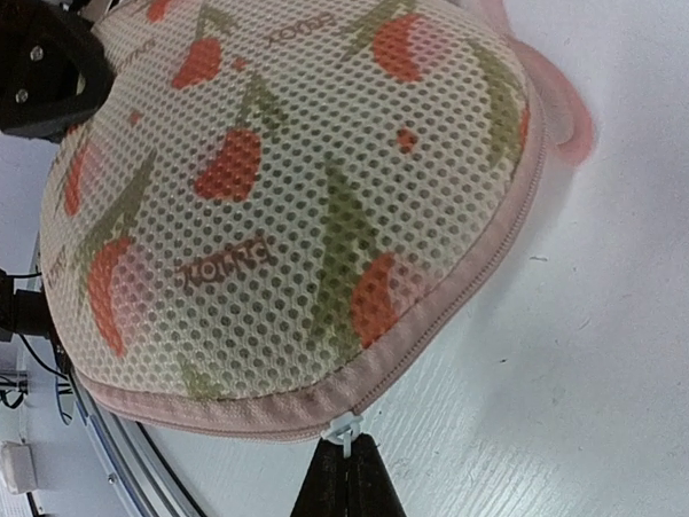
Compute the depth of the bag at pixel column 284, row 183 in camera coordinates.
Roughly 9.8 centimeters
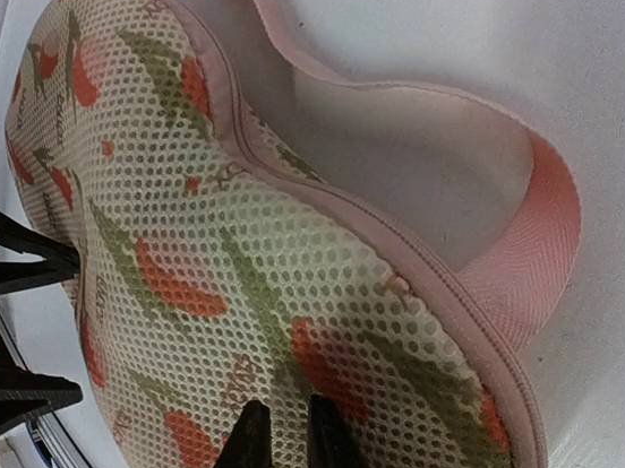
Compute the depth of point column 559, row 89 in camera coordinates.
Roughly 9.0 centimeters
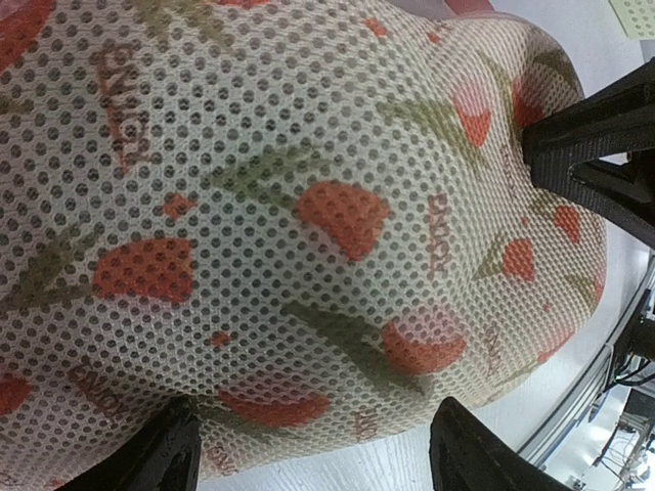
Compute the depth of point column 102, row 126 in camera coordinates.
Roughly 5.8 centimeters
